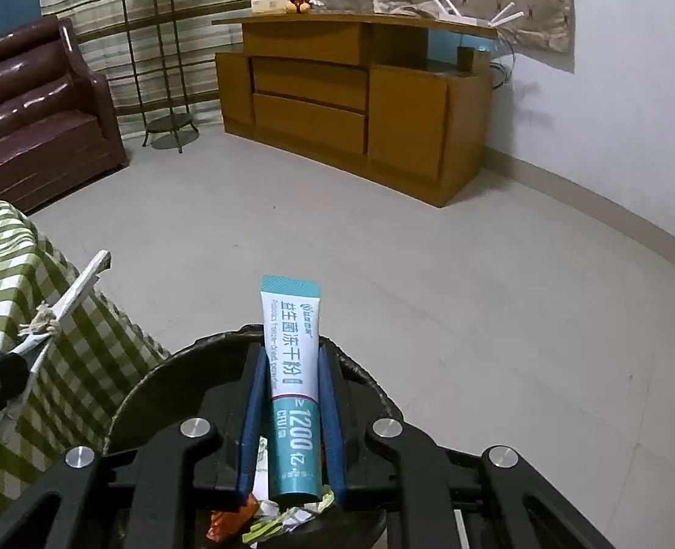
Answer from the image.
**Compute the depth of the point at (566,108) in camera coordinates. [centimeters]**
Depth: 123.3cm.

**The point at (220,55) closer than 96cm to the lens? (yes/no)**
no

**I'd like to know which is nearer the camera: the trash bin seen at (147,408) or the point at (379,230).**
Going with the trash bin seen at (147,408).

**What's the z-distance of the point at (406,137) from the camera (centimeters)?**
Roughly 126.9cm.

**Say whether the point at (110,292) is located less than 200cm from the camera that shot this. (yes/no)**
yes

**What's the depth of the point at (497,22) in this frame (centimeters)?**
108.9cm from the camera.

